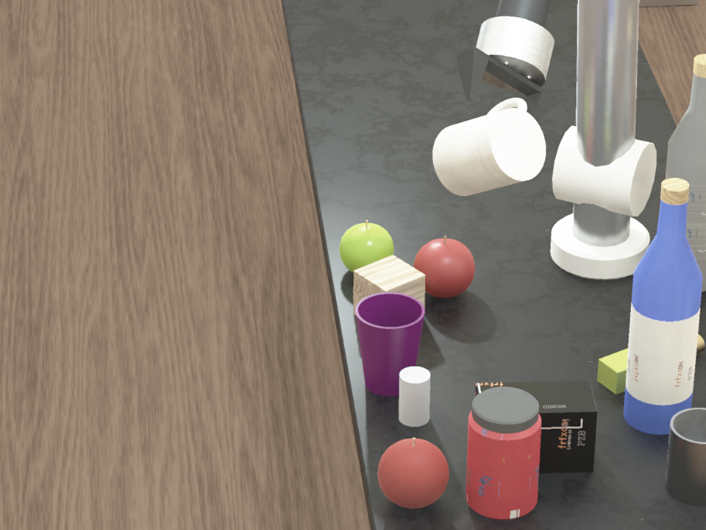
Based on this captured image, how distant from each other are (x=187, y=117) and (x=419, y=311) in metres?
2.136

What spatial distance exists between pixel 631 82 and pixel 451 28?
78.7 cm

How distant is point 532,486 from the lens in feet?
8.806

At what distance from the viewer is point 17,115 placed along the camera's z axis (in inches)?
195.33

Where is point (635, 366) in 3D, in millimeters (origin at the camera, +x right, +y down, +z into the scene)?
(317, 114, 2812)

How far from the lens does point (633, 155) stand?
306.9 centimetres

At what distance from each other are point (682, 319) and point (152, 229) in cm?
195.4

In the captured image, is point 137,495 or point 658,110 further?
point 137,495

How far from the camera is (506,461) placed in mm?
2650

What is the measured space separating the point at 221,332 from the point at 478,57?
1.645 m

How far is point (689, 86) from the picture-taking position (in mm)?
5091

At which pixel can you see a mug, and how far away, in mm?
(490, 150), 2645 mm

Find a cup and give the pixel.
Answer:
(388, 338)

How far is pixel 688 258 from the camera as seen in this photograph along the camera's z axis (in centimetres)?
274.8

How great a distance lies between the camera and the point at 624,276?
3.133m

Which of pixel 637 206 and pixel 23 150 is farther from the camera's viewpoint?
pixel 23 150

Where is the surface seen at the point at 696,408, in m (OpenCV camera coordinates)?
(0.375, 0.157, 2.737)

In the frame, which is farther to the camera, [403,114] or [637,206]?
[403,114]

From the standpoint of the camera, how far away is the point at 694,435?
2.753 meters
